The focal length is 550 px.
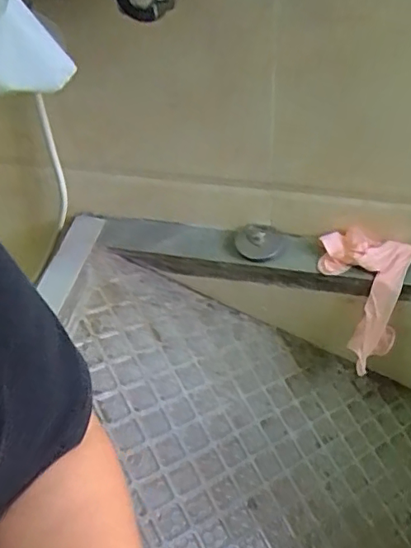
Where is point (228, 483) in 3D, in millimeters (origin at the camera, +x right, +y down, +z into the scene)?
(19, 177, 458)

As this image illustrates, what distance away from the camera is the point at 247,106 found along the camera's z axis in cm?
44.7

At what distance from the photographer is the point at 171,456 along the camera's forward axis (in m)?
0.452

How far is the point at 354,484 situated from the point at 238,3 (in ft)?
1.364

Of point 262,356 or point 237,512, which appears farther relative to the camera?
point 262,356

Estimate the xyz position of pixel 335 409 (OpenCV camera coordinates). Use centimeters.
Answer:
(13.1, 13.7, 54.3)

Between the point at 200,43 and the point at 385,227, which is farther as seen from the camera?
the point at 385,227

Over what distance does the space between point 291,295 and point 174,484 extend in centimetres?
20.4

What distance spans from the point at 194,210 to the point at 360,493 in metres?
0.312

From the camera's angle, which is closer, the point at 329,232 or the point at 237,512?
the point at 237,512

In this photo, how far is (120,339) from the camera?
49.7cm

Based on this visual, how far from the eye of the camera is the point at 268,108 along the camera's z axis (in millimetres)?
441

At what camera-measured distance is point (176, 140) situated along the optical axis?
0.489 m

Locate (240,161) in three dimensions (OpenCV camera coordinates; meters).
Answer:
(0.031, -0.098, 0.489)

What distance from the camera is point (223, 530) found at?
427 mm

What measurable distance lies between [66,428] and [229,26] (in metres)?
0.280

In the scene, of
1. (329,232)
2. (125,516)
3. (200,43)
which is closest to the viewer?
(125,516)

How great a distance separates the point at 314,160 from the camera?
0.469 metres

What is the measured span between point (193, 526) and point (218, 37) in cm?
36.2

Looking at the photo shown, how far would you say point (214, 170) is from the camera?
0.499m

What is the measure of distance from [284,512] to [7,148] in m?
0.403

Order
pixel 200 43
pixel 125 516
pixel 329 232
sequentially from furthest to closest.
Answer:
pixel 329 232 > pixel 200 43 > pixel 125 516

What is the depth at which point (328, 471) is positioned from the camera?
0.502 metres
